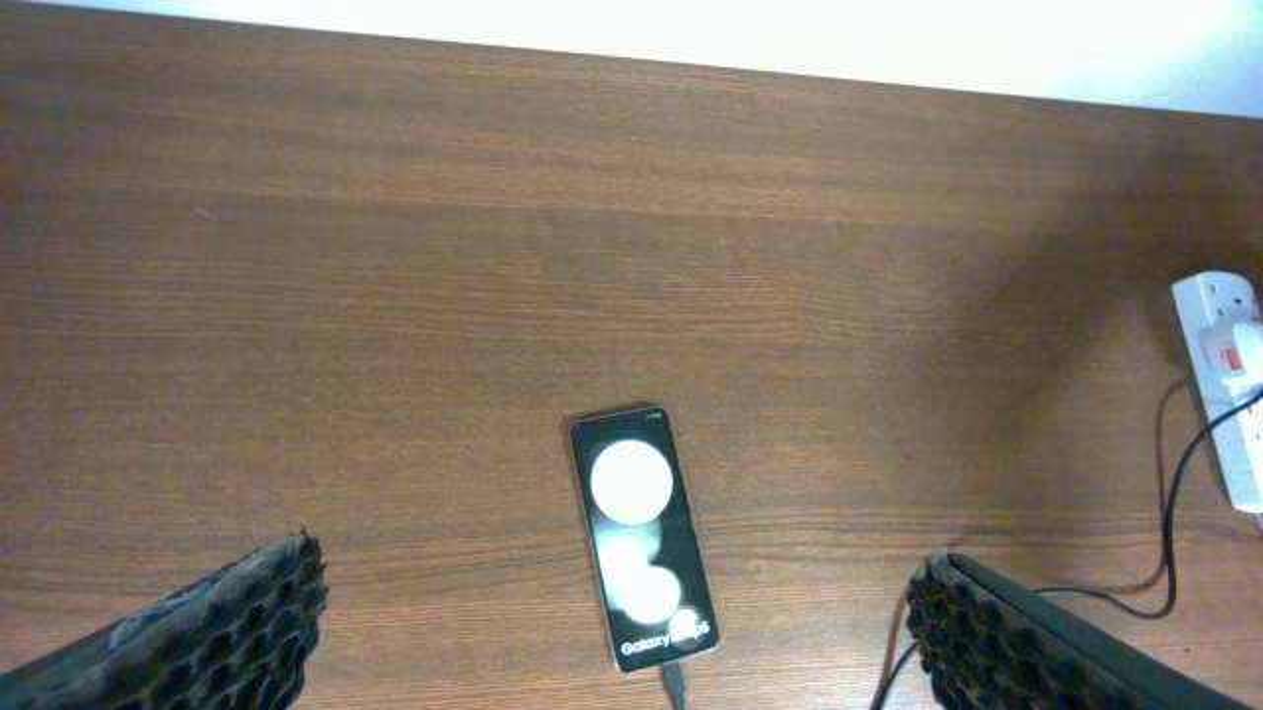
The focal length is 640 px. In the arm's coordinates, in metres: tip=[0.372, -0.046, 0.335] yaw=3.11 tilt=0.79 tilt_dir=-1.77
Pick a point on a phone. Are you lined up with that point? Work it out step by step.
Phone: at (656, 592)
Going straight down, the gripper lands at: (538, 568)
Offset right in the picture ≈ 0.078 m
Offset up in the picture ≈ -0.016 m
Picture right, in the arm's axes = (cos(yaw), sin(yaw)) = (cos(3.11), sin(3.11)) = (-1.000, 0.032)
Picture up, in the arm's axes = (-sin(yaw), cos(yaw)) = (-0.032, -1.000)
Move = offset right × picture right + offset up × picture up = 0.078 × (-1.000, 0.032) + (-0.016) × (-0.032, -1.000) = (-0.077, 0.018) m
New position = tip + move = (0.372, -0.046) + (-0.077, 0.018) = (0.295, -0.028) m
Distance to move = √((-0.077)² + 0.018²) = 0.079 m
Lined up (within 0.02 m)? 0.079 ≥ 0.02, so no
